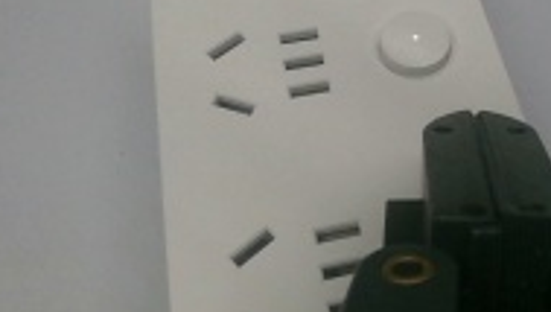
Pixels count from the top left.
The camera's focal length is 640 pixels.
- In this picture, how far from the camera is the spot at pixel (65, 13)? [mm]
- 176 millimetres.
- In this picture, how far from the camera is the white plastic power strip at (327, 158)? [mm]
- 112 millimetres.
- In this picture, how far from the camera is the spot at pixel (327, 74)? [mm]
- 121 millimetres.
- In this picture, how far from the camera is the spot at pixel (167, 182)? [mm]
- 115 millimetres.
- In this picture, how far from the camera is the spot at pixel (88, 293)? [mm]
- 141 millimetres.
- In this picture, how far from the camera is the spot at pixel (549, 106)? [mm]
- 146 millimetres.
